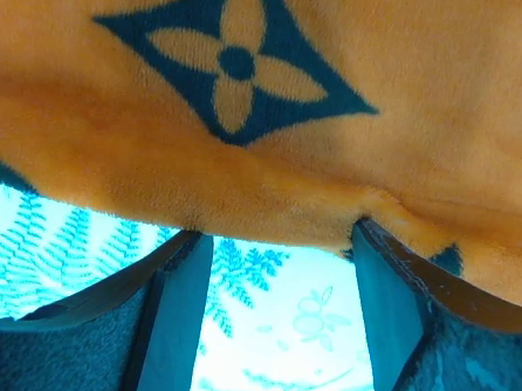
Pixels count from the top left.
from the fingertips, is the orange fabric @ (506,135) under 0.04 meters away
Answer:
No.
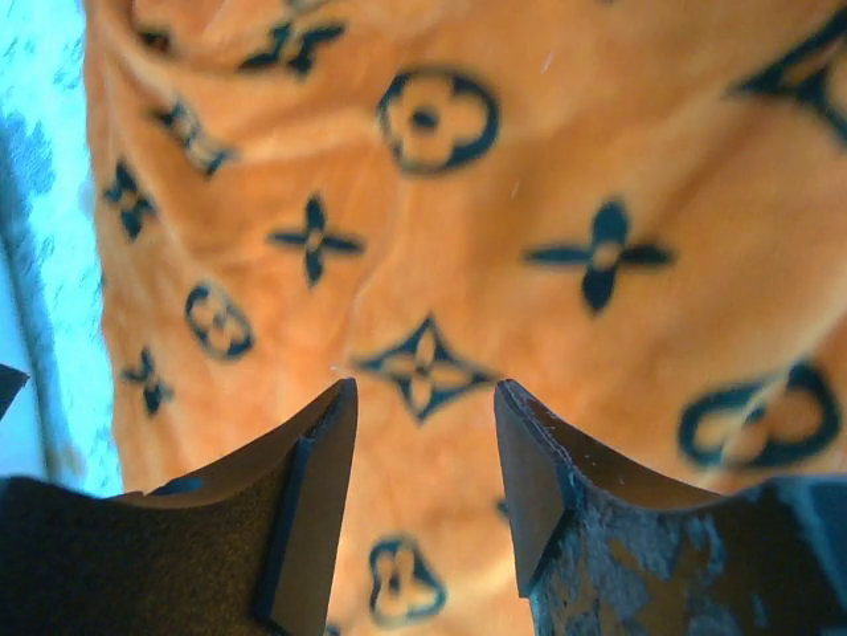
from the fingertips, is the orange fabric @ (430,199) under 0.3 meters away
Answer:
Yes.
